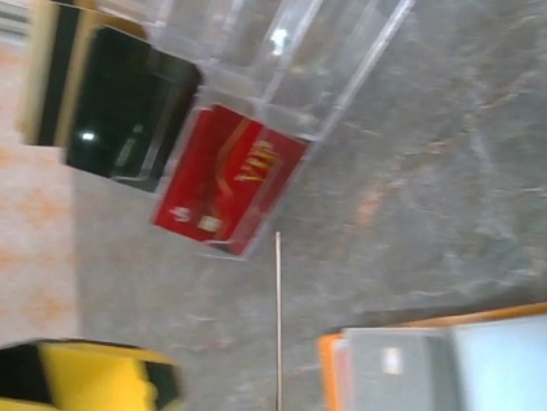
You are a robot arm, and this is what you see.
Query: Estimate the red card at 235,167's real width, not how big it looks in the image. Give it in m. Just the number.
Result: 0.058
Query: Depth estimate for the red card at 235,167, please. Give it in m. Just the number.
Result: 0.272
